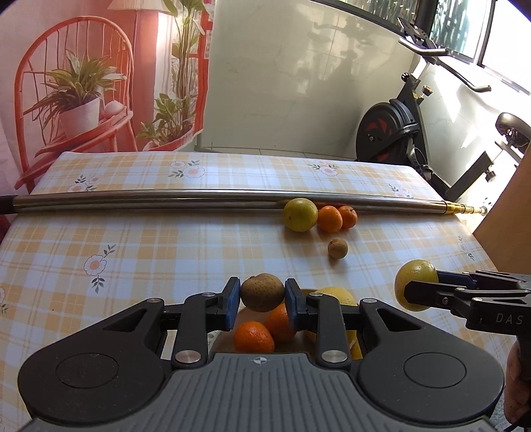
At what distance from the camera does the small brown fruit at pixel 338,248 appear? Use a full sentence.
The picture puts the small brown fruit at pixel 338,248 at a depth of 0.310 metres.
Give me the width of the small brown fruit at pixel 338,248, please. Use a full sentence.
For the small brown fruit at pixel 338,248, the width is 0.028 metres.
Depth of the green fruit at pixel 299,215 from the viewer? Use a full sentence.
The green fruit at pixel 299,215 is at a depth of 0.326 metres.
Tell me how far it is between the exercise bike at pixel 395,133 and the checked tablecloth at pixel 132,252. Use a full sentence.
The distance of the exercise bike at pixel 395,133 from the checked tablecloth at pixel 132,252 is about 1.244 metres.
